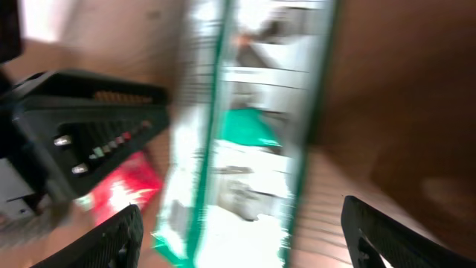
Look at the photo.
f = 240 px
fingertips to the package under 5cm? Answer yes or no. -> No
